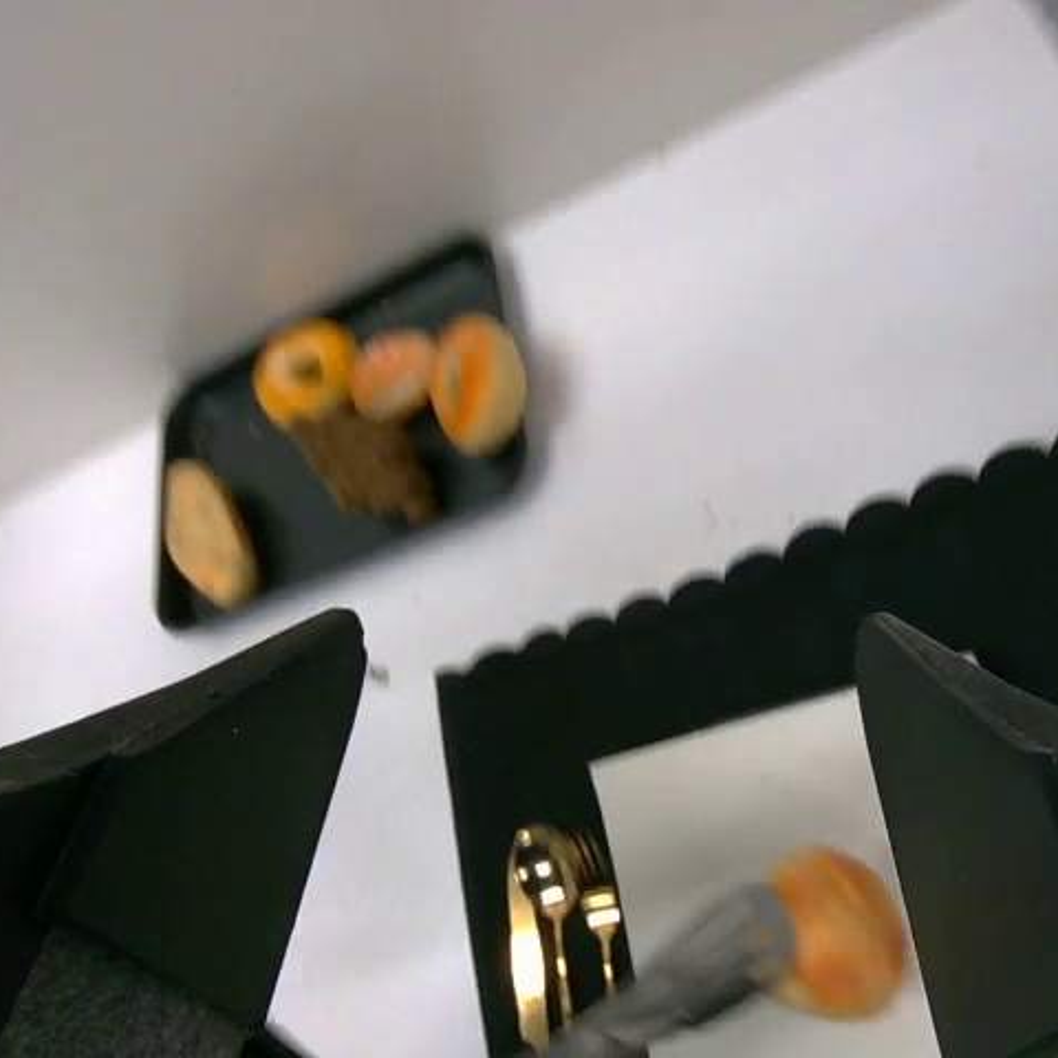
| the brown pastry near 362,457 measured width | 64 millimeters |
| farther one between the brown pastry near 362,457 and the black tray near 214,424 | the black tray |
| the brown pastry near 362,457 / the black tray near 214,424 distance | 249 millimeters |
